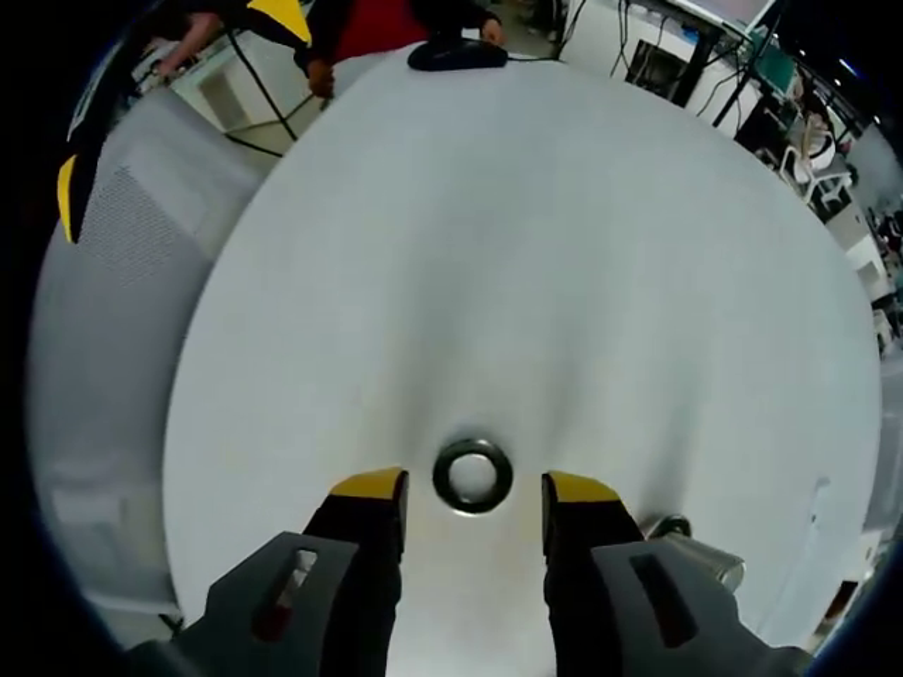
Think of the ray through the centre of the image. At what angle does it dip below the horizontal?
About 73 deg

